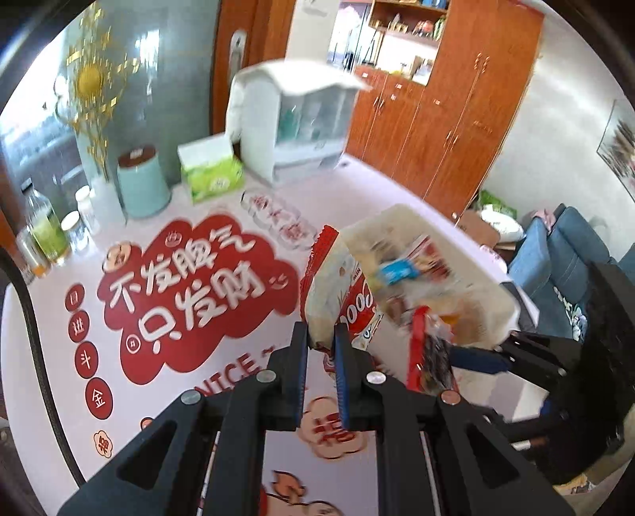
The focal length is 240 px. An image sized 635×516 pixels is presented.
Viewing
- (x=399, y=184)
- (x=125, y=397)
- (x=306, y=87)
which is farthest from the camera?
(x=399, y=184)

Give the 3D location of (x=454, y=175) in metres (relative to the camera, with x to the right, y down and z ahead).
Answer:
(1.057, -0.720, 1.553)

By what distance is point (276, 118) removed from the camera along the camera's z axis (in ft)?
1.335

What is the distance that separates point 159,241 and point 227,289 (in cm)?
18.5

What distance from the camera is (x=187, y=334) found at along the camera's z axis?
29.9 cm

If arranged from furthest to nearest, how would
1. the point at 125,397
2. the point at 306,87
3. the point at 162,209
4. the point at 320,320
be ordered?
the point at 162,209, the point at 306,87, the point at 125,397, the point at 320,320

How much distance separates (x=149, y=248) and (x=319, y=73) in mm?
488

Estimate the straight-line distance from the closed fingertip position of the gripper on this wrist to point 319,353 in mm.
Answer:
207

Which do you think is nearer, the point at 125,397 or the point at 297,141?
the point at 125,397

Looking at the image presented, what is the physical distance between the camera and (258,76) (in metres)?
0.358

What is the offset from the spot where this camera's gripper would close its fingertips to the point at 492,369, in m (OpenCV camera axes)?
(0.131, 0.040, 0.004)

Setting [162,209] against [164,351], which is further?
[162,209]

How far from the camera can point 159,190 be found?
418 mm

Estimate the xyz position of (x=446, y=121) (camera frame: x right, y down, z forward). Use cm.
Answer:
(96.1, -108.9, 136.9)

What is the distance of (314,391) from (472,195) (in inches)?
73.18

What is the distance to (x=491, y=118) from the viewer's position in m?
1.101

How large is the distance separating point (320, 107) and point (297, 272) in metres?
0.384

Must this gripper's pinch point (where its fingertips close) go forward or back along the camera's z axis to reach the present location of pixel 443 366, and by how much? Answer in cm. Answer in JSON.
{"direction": "forward", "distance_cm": 2.1}

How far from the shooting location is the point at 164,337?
11.27 inches

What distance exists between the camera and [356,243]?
402mm

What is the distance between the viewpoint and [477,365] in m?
0.142

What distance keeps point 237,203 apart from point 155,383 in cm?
38.9

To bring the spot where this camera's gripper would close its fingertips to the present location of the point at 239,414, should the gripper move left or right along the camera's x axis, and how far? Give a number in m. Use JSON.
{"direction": "left", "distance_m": 0.022}

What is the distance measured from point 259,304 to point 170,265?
177mm

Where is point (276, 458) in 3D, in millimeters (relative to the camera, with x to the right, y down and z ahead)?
(-46, 221, 220)

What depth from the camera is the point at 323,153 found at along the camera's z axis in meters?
0.542

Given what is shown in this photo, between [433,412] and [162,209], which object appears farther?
[162,209]
